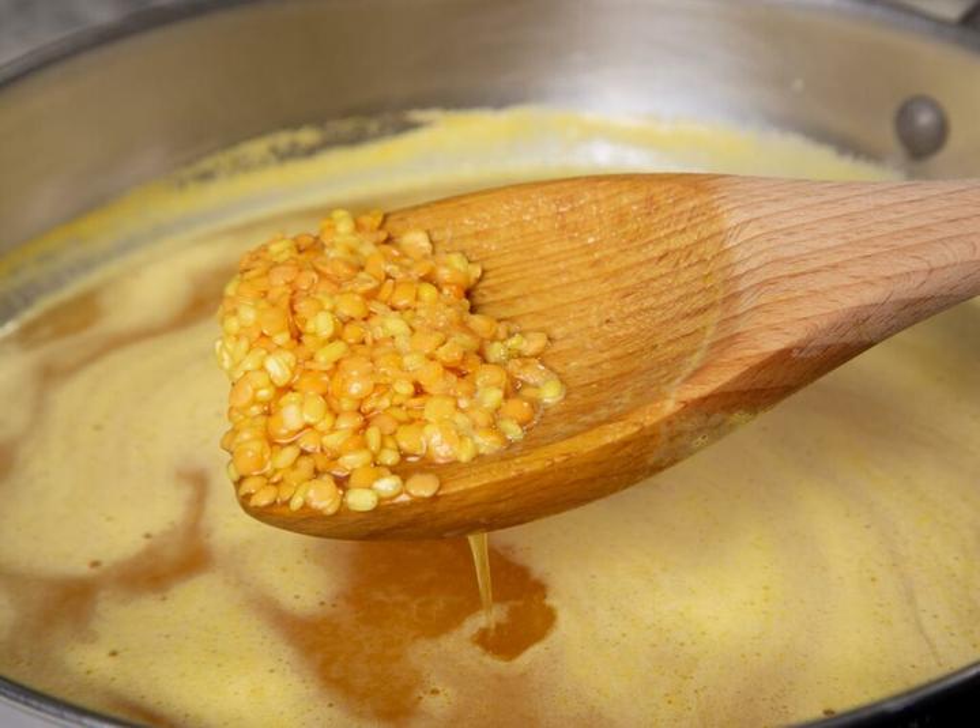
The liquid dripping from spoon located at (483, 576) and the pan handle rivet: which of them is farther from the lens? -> pan handle rivet
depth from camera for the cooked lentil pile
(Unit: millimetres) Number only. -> 298
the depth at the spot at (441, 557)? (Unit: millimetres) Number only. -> 333
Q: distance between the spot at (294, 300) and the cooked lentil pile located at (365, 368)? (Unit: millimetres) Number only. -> 20
